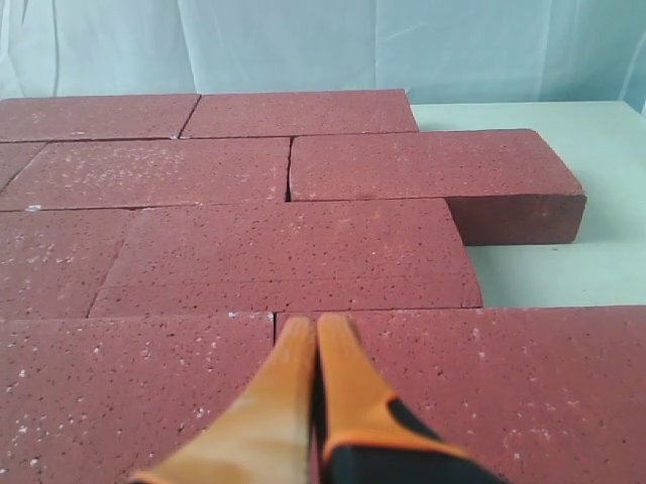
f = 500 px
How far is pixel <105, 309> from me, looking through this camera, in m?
Estimated at 0.303 metres.

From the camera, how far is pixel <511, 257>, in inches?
Roughly 16.2 inches from the viewpoint.

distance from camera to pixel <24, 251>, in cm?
It's roughly 35.3 centimetres from the lens.

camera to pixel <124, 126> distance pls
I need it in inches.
About 20.4 inches from the camera.

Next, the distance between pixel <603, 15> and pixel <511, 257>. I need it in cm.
That's roughly 40.8 centimetres.

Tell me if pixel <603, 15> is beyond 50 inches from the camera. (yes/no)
no

